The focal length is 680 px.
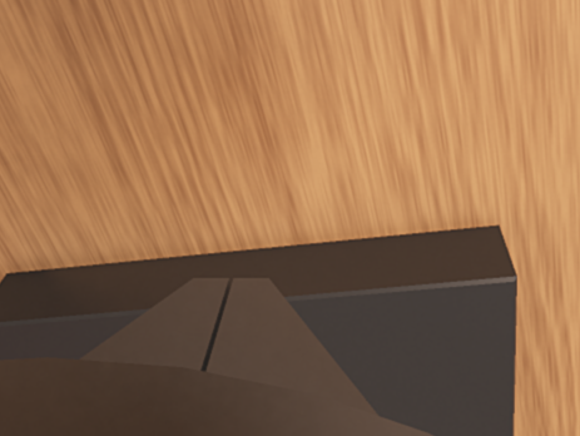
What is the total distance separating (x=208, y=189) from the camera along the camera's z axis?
173mm

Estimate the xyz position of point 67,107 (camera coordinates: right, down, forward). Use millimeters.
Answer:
(-53, -26, 163)

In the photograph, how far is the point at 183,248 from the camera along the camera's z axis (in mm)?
183

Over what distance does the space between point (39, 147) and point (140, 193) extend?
0.03 meters

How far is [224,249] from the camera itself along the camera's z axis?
0.600 ft

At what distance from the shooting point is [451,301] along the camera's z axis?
158mm

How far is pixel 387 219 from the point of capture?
0.572 feet

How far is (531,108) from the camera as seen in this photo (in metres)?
0.15

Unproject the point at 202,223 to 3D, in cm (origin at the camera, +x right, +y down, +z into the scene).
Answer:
(-2.3, 0.2, 17.9)

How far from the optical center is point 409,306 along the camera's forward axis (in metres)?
0.16

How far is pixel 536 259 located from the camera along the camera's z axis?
178 mm

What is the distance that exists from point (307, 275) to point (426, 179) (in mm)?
38

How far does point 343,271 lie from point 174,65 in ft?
0.21

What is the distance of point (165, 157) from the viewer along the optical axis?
16.9 cm

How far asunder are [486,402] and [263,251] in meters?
0.07

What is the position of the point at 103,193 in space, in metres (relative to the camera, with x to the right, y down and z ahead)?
(-0.048, -0.006, 0.176)
